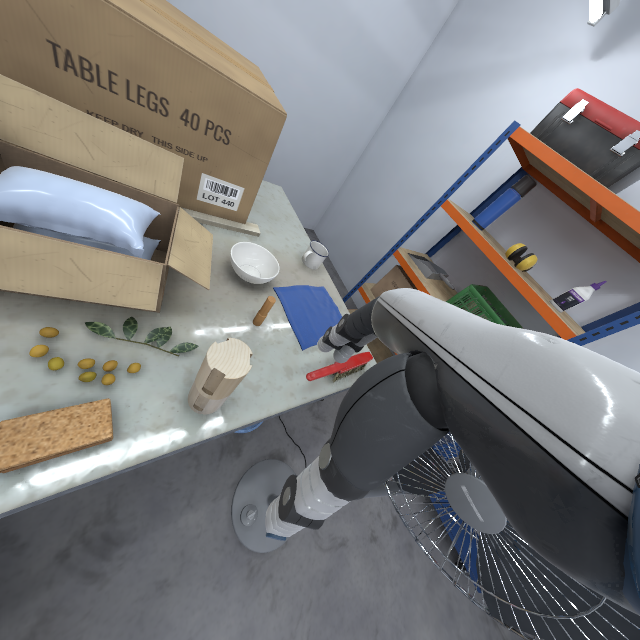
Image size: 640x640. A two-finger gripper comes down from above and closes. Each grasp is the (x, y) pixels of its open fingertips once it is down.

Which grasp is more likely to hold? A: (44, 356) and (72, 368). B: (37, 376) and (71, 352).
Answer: B

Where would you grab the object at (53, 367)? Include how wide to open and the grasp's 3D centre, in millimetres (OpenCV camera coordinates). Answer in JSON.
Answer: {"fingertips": [[38, 383], [70, 346]], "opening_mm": 69, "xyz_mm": [-439, 73, 388]}

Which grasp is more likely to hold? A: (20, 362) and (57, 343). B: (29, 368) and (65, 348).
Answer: A

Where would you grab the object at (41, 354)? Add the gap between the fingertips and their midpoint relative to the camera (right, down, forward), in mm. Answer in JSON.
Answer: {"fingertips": [[19, 358], [59, 346]], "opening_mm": 45, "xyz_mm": [-461, 53, 386]}

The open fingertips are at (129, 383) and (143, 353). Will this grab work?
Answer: Yes

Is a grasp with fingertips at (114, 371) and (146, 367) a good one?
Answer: No

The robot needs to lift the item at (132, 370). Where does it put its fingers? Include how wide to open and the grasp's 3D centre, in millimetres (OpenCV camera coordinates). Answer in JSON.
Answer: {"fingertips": [[125, 364], [144, 371]], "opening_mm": 34, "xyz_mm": [-352, 91, 444]}

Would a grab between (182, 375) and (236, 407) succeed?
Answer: No

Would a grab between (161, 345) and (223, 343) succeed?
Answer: No

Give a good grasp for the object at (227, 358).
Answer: [[199, 352], [250, 378]]

